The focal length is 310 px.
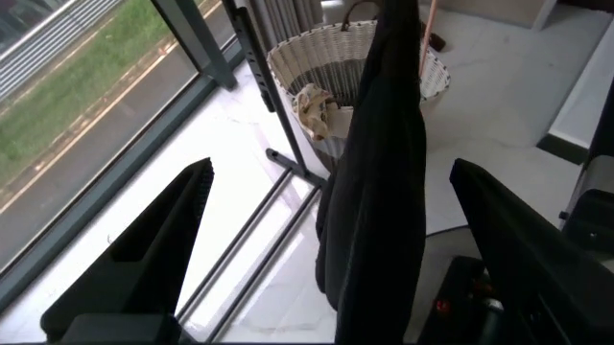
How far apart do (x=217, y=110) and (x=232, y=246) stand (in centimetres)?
70.2

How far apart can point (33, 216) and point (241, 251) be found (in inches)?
32.33

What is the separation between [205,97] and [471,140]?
1.226 meters

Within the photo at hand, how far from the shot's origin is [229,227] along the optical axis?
1.246 meters

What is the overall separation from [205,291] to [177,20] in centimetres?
104.9

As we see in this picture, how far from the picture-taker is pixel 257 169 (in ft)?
4.413

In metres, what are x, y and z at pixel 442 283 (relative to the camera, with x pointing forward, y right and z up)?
(0.789, 0.357, -0.272)

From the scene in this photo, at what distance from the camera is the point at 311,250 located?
1.138 metres

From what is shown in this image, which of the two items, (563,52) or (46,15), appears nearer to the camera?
(46,15)

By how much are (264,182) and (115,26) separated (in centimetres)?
79.7

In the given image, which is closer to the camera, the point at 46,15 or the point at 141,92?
the point at 46,15

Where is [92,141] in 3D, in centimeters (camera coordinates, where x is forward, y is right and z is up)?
(125.9, -84.6, 14.2)

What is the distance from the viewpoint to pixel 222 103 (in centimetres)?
156.0

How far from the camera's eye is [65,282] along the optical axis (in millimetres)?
1278

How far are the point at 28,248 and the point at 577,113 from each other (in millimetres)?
2103

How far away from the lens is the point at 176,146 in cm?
149.2

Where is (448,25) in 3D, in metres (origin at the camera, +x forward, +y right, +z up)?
(1.503, 0.714, 0.737)

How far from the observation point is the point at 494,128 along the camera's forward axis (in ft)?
3.974

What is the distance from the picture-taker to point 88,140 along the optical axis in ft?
4.078

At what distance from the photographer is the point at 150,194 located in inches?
54.73

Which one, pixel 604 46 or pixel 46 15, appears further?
pixel 604 46
